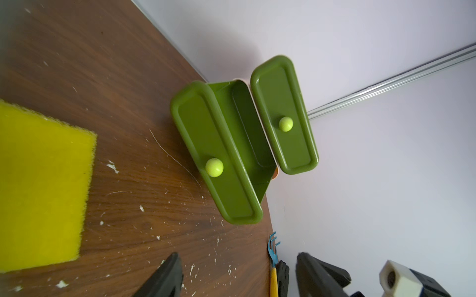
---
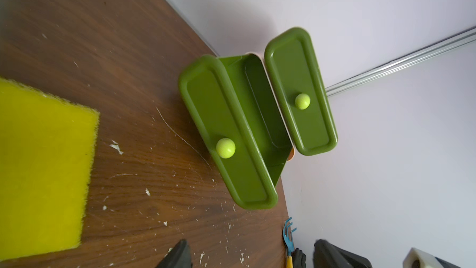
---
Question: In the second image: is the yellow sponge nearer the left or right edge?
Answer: left

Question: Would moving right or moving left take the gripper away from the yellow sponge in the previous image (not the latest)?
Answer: right

